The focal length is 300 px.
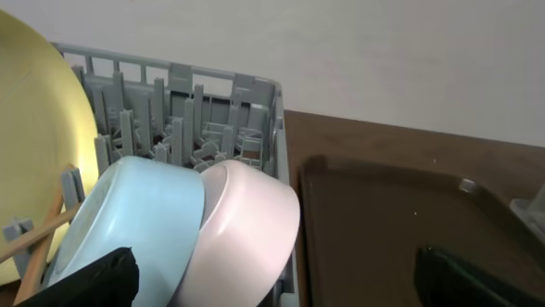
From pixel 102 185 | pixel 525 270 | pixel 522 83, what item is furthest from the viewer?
pixel 522 83

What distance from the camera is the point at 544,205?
1.357ft

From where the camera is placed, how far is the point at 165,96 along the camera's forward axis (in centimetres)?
46.1

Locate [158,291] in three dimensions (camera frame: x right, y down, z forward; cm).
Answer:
(-5.8, 7.1, 15.3)

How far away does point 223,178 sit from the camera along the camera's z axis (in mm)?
193

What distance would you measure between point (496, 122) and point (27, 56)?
809 mm

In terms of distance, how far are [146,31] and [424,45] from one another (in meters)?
0.514

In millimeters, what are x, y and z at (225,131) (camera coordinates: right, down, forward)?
(-71, -34, 459)

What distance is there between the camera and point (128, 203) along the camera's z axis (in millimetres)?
156

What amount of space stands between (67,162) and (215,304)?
20.6cm

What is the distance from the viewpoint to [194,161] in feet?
1.291

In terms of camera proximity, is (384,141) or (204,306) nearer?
(204,306)

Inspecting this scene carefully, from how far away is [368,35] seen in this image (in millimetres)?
557

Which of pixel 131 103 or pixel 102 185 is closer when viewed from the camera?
pixel 102 185

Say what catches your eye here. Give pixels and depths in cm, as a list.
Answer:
- bowls (139, 219): 15.4 cm

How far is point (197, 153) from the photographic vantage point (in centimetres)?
40.9

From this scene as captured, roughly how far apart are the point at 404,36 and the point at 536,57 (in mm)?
276

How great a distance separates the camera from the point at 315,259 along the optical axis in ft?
1.000
